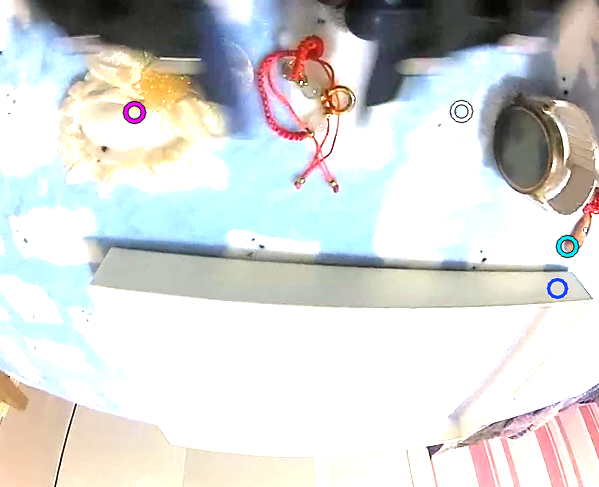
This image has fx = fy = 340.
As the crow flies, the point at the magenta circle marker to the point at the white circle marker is 0.14 meters.
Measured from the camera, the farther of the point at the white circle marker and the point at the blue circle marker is the point at the blue circle marker.
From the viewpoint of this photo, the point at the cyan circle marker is 0.18 meters away.
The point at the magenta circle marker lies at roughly 0.11 meters from the camera.
